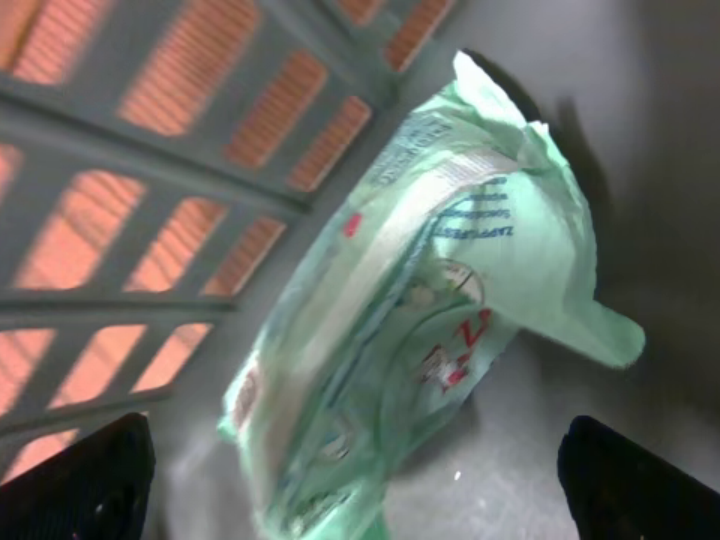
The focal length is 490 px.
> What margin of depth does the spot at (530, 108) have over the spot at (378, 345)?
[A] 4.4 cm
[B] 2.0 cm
B
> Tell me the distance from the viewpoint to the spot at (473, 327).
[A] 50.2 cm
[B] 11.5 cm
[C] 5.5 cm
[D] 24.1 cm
B
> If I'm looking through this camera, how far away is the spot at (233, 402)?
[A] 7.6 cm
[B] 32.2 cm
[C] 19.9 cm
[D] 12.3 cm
D
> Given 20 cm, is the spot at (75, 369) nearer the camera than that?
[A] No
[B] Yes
B
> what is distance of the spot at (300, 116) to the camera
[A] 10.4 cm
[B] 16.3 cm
A
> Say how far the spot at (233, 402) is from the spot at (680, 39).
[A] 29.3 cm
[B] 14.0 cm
B
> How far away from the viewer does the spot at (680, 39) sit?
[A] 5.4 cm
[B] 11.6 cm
B
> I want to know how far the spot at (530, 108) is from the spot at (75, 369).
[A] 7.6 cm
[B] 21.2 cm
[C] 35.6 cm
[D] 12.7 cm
D
